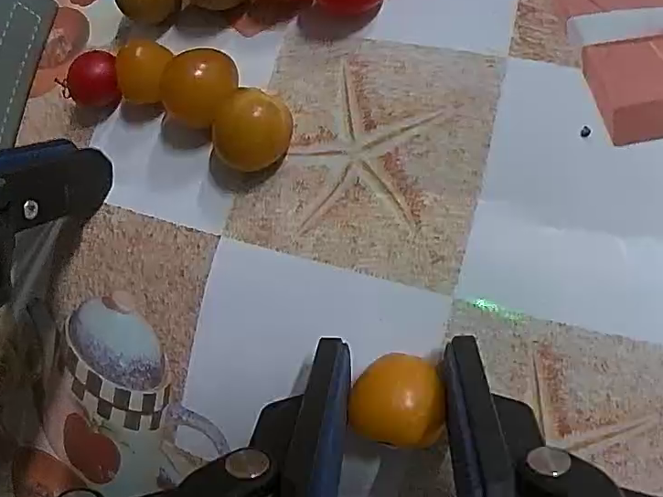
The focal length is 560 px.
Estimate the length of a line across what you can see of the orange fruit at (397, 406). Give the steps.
Physical size ≈ 2.0 cm
Opposite edges: (388, 443), (410, 355)
Apparent size = √((410 - 388)² + (443 - 355)²) = 91 px
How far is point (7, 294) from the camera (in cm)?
10.0
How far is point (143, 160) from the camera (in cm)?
16.5
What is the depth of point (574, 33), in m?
0.138
